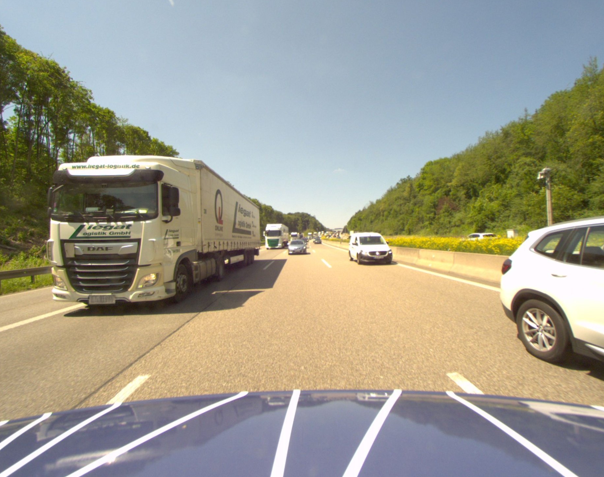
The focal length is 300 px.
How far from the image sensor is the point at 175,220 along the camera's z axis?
6582 millimetres

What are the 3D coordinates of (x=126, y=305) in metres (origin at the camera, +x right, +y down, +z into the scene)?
(-3.75, 1.44, 6.27)

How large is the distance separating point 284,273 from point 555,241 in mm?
11438

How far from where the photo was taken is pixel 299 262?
1989 centimetres

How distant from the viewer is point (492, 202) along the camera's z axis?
2329 inches

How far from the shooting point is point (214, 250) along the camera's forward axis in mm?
10322

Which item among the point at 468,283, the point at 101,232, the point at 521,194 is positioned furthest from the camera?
the point at 521,194

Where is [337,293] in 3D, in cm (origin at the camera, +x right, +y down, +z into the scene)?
(100, 161, 877)

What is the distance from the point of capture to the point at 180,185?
776 centimetres

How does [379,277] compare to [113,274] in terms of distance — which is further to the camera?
[379,277]

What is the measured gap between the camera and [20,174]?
1770 inches

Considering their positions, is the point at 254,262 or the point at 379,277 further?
the point at 254,262

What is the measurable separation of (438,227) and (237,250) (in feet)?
229

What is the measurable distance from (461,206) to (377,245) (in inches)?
2576

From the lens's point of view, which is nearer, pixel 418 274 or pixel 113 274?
pixel 113 274

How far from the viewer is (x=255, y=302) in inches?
312

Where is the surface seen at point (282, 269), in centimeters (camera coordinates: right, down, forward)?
(-113, 167, 1606)

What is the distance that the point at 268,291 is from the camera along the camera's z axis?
950 cm

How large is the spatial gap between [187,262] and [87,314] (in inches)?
100

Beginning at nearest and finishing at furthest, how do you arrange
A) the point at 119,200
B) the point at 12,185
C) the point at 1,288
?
1. the point at 119,200
2. the point at 1,288
3. the point at 12,185

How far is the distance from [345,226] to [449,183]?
159 feet

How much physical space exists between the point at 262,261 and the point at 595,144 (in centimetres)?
4717

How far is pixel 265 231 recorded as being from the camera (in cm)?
4580
